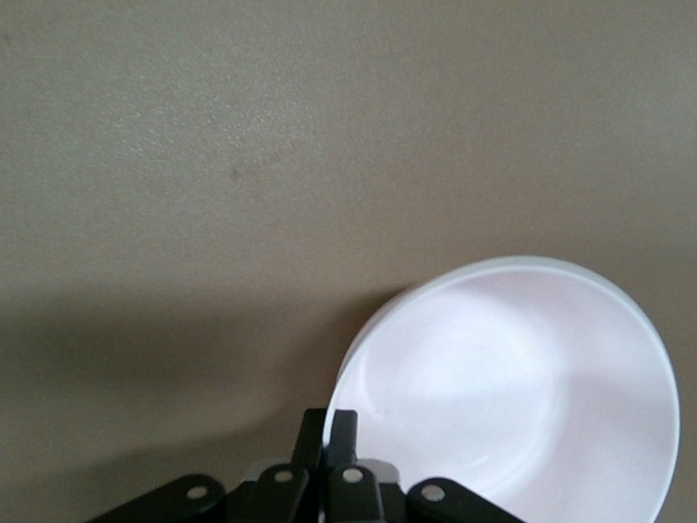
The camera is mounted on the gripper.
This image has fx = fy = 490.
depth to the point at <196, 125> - 6.4 inches
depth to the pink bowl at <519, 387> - 7.7 inches
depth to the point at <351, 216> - 7.2 inches
